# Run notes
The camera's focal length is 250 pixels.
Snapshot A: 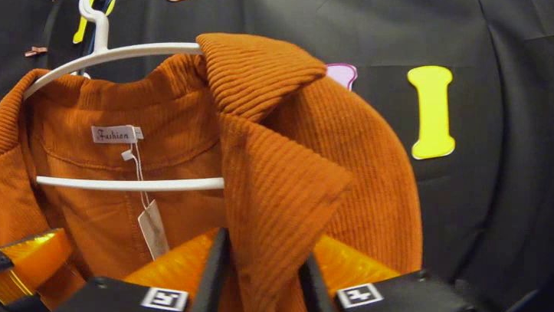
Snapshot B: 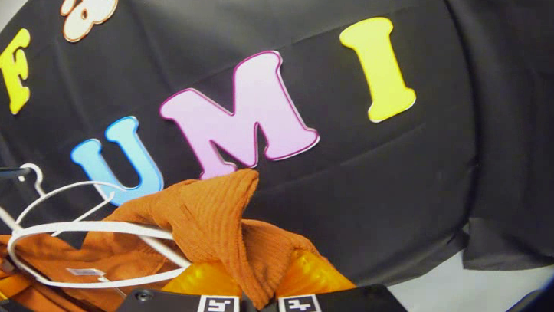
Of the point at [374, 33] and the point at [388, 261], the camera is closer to the point at [374, 33].
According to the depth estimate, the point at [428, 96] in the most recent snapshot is 60 centimeters from the camera.
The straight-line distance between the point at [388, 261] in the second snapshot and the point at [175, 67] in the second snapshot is 107 centimeters.
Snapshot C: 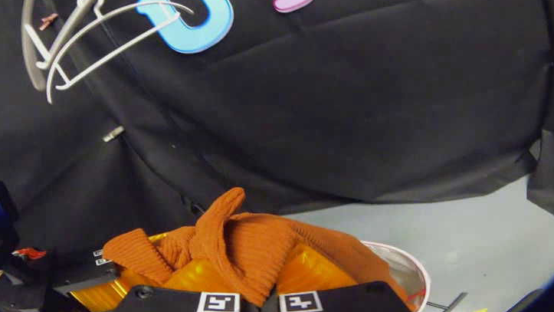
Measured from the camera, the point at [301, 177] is 94 centimeters away.
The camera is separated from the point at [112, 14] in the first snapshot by 59 centimeters.
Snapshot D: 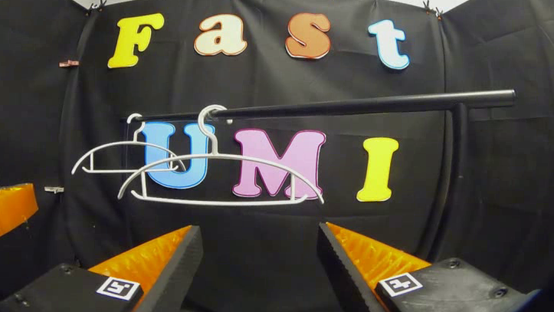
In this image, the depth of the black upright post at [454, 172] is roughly 19 centimeters.
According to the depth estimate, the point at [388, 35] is 98 centimeters from the camera.
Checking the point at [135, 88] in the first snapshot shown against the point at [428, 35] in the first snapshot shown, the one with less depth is the point at [135, 88] in the first snapshot shown.
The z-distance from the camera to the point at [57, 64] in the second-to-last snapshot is 29 centimeters.
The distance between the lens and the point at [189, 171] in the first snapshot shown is 15 centimeters.
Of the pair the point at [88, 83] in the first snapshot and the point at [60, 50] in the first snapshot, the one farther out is the point at [60, 50] in the first snapshot.
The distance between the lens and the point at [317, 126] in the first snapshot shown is 11 centimeters.
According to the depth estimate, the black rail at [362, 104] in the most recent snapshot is 23 centimeters from the camera.
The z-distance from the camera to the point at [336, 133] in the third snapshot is 77 centimeters.
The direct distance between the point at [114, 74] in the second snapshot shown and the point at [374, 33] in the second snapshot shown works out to 74 centimeters.
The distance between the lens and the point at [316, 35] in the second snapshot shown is 54 centimeters.
